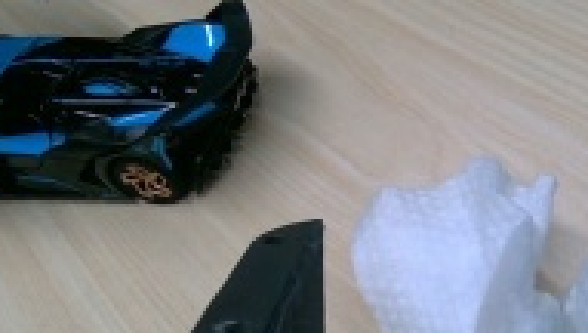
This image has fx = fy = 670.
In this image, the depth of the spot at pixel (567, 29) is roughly 0.231m.
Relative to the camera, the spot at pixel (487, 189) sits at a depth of 0.166m.
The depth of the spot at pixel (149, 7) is 0.329m.
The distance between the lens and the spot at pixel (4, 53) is 0.278m.
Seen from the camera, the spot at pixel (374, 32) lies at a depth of 0.264m.
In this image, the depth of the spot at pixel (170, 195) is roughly 0.228m.
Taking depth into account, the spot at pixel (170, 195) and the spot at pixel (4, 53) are 0.099m apart.
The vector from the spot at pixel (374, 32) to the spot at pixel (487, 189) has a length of 0.115m.
